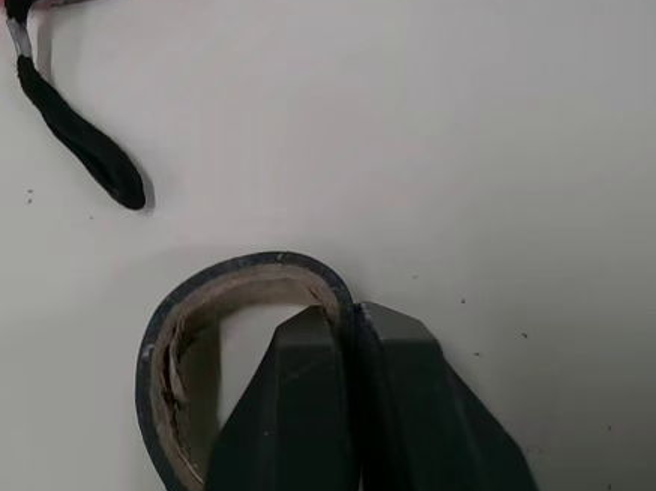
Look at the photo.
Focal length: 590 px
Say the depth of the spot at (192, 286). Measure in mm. about 101 millimeters
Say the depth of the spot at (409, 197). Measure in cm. about 11.7 centimeters
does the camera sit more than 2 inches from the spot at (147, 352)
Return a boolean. true
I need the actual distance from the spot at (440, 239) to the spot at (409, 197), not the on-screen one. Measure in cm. about 1.1 centimeters
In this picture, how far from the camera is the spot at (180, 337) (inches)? about 3.9 inches
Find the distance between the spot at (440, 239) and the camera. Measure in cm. about 11.3 centimeters
